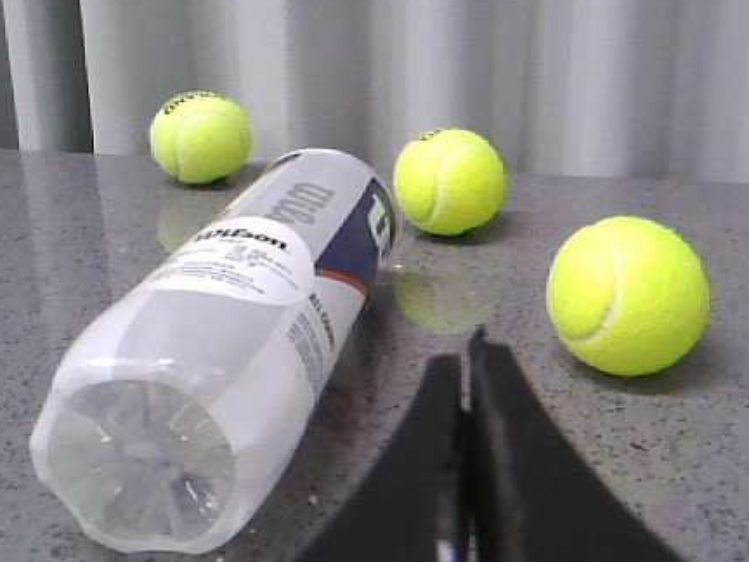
> What's the remaining forward stroke to the tennis ball?
36.1 centimetres
> How far is the tennis ball displaced sideways from the gripper fingers?
Left by 0.6 centimetres
